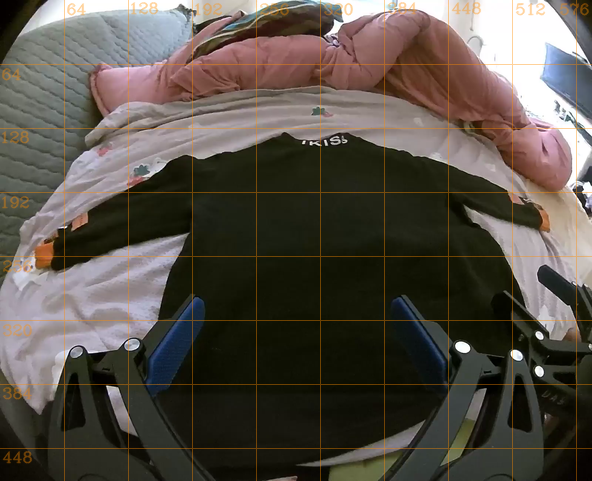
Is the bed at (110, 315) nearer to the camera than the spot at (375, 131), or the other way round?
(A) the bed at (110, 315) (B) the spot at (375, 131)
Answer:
A
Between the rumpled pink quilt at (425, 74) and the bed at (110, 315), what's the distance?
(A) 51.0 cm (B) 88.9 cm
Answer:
B
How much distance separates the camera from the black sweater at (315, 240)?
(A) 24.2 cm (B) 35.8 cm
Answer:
A
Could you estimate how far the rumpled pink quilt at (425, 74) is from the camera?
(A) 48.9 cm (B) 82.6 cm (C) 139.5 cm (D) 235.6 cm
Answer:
A
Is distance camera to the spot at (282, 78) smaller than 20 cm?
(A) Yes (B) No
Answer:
B
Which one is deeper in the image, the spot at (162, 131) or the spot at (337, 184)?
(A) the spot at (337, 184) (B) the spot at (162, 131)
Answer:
B
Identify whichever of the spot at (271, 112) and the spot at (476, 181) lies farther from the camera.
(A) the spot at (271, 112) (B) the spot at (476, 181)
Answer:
A
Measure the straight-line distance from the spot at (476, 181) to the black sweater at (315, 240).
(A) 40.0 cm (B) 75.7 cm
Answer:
A
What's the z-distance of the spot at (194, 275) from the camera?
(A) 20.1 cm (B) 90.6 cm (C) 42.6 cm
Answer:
A
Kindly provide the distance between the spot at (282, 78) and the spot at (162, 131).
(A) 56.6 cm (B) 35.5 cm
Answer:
B
